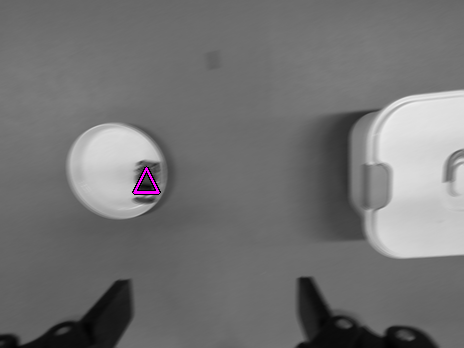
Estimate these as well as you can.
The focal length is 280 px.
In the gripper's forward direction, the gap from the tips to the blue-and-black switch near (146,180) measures 35.8cm.
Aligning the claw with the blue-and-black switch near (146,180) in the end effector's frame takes 15.2cm left and 2.5cm up.
